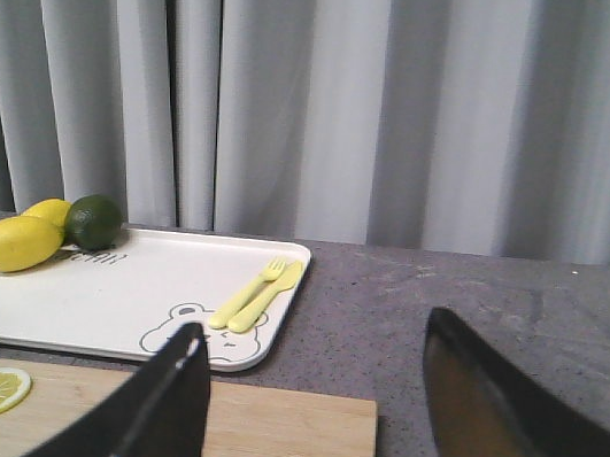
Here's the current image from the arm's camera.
Relative to the camera, pixel (568, 275) sits at a depth of 27.6 inches.
Straight-line distance, pixel (439, 175) to the tray at (97, 295): 18.1 inches.
The estimated distance from pixel (568, 275) to pixel (358, 118) is 12.8 inches.
The depth gap between the tray at (97, 295) and the farther pixel (358, 118) is 4.4 inches.
Pixel (12, 424) appears at a camera distance of 16.6 inches.
From the viewpoint of this photo, pixel (246, 77) is 28.7 inches away.
Relative to the camera, pixel (272, 270) sits at a depth of 26.7 inches.
From pixel (246, 77) to pixel (35, 245) it is 12.8 inches.
